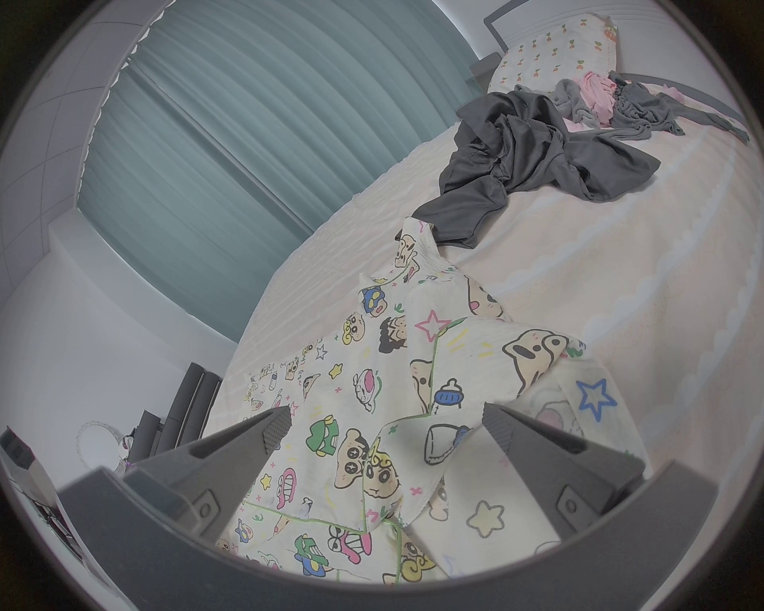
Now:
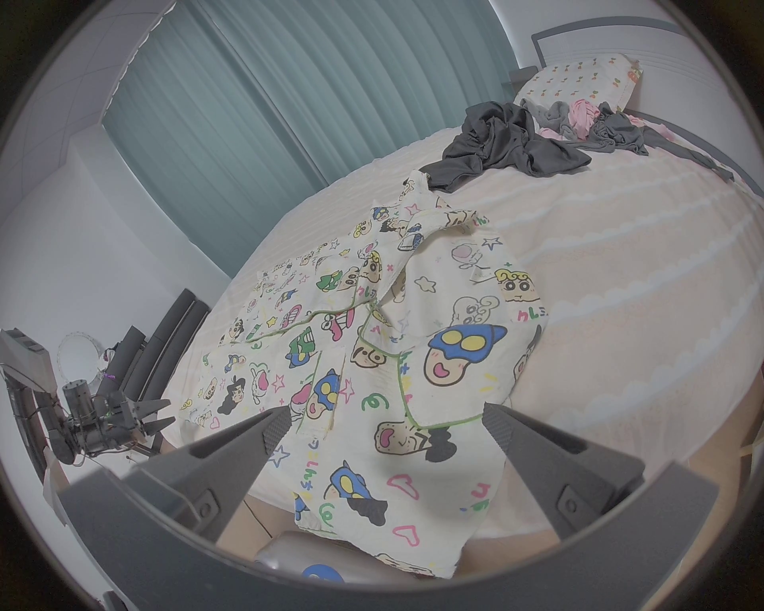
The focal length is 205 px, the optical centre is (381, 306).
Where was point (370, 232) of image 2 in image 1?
[365, 340]
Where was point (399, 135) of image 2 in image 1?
[374, 163]
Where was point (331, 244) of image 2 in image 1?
[316, 349]
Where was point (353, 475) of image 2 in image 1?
out of view
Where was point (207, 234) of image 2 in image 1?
[204, 303]
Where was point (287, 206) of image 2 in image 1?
[275, 263]
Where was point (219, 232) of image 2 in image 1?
[215, 300]
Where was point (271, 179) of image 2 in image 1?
[253, 238]
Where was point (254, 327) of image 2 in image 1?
hidden
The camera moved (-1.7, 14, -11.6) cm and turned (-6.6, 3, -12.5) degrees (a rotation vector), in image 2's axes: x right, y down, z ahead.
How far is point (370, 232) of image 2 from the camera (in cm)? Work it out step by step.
In image 1: (365, 340)
Lens distortion: small
Without the rotation = (365, 340) rotated by (6.6, -3, 12.5) degrees = (350, 311)
Parallax in y = 311 - 232 = 79 px
Pixels from centre = 311 - 306 = 5 px
Depth = (focal length × move down - pixels from centre × move ahead) / parallax = (205 × 14 - 5 × (-11.6)) / 79 = (2870 - (-58)) / 79 = 2928 / 79 = 37.1 cm
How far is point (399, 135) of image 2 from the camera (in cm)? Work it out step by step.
In image 1: (374, 163)
Lens distortion: too large to triangulate
Depth by eye ≈ 113.4 cm
